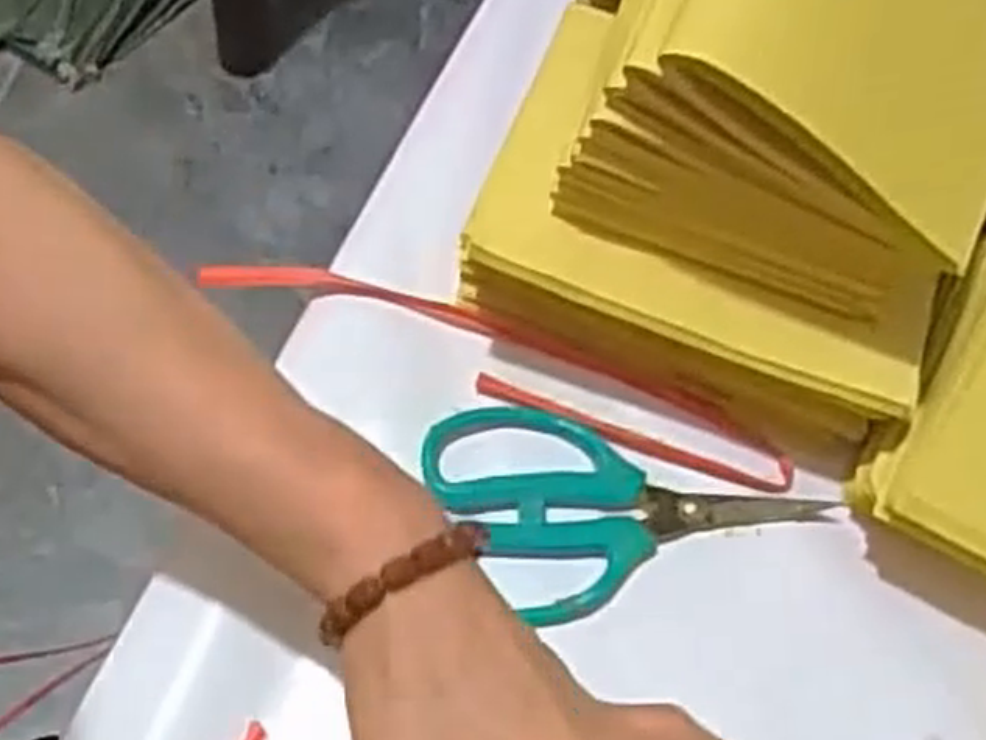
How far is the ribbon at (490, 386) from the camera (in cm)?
48.3
